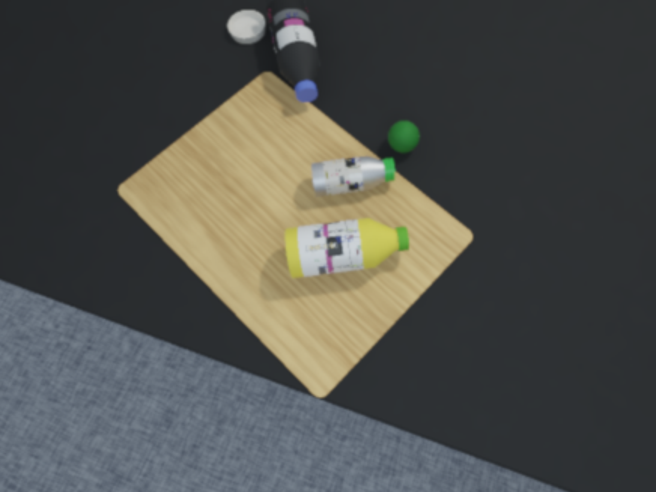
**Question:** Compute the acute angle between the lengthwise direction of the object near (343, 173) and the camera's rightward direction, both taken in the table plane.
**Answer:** 6°

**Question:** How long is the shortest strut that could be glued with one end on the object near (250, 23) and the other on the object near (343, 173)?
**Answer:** 10.2 inches

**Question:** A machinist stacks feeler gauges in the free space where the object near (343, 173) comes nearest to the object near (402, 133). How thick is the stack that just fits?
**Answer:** 0.8 inches

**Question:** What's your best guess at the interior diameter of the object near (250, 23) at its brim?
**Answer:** 2.1 inches

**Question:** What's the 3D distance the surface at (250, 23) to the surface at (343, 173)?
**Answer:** 13.5 inches

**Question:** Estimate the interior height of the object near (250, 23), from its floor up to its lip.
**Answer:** 0.4 inches

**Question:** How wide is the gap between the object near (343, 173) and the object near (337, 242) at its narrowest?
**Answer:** 2.0 inches

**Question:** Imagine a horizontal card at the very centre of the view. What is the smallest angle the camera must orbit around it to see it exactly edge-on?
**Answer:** 67°

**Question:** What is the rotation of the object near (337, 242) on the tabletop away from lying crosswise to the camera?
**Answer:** 6°

